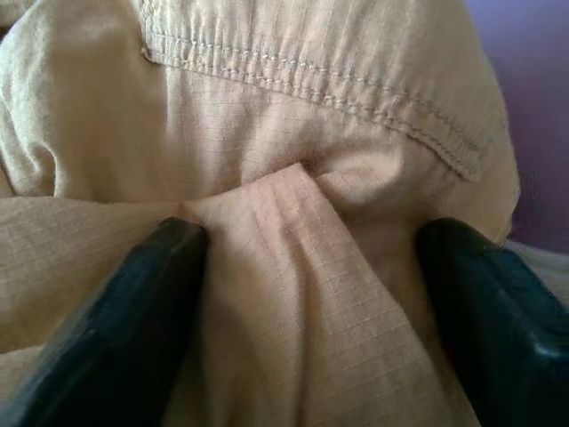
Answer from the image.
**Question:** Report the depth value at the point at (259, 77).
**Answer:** 90 mm.

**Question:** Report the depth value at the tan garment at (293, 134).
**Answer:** 84 mm.

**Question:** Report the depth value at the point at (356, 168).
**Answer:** 82 mm.

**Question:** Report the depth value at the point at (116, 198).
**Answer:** 97 mm.

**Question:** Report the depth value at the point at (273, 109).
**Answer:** 86 mm.

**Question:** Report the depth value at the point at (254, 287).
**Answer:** 83 mm.

